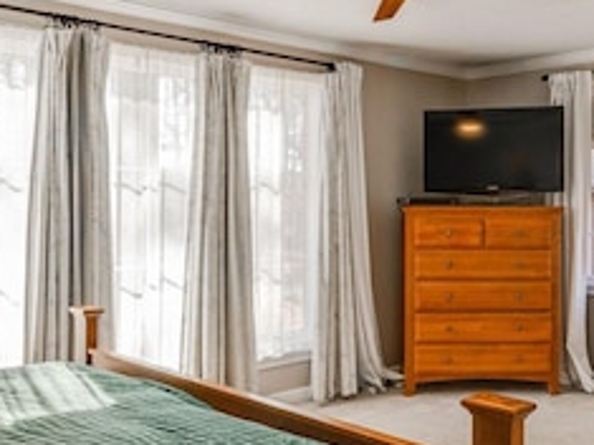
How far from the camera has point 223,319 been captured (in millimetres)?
4569

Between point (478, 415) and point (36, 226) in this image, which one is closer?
point (478, 415)

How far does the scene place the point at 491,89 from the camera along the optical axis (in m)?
6.03

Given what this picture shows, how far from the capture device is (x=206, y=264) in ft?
14.7

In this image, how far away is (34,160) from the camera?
12.6ft

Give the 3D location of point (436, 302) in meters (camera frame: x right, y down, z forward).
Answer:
(0.97, 0.55, 5.21)

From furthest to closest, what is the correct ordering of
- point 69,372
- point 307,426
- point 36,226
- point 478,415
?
point 36,226
point 69,372
point 307,426
point 478,415

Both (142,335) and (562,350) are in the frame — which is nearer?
(142,335)

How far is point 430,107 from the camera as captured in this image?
19.7ft

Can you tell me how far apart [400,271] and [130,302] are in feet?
7.52

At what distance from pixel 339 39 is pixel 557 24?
1.43 m

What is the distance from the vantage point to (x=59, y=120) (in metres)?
3.90

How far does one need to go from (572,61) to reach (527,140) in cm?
68

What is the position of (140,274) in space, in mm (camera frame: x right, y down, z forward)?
(-868, 293, 4340)

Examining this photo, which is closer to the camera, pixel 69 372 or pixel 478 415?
pixel 478 415

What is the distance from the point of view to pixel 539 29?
4734 millimetres

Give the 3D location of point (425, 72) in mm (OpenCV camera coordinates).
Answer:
(1026, -1181, 5925)

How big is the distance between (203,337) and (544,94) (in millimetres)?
3145

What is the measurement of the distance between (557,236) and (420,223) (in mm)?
939

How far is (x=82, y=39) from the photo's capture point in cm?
403

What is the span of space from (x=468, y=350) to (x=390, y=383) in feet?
2.13

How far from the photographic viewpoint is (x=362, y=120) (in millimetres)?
5468

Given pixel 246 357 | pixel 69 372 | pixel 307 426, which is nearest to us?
pixel 307 426
